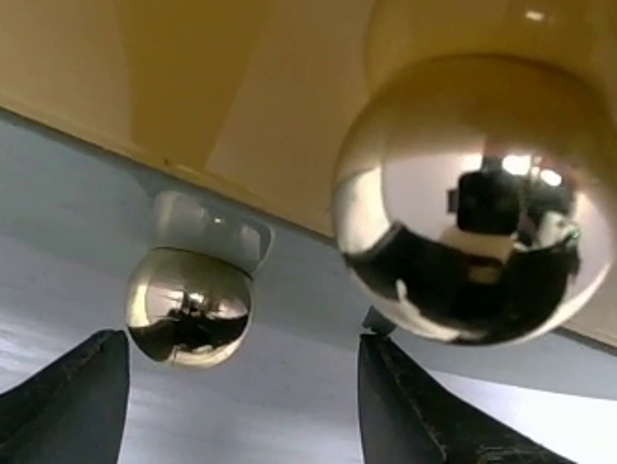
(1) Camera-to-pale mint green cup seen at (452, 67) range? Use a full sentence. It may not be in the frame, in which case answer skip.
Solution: skip
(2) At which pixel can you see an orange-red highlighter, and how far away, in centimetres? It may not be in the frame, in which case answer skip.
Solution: skip
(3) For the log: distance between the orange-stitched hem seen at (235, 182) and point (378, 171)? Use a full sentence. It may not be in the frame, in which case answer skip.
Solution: skip
